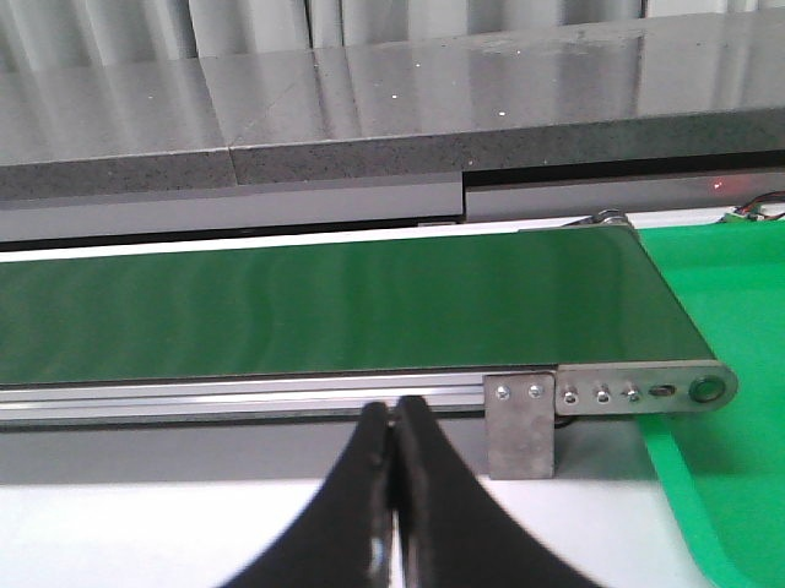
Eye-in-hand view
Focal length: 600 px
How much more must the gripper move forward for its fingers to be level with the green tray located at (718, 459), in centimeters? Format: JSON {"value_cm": 16.7}
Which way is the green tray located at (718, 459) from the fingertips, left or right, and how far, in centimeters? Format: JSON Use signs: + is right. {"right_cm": 17.2}
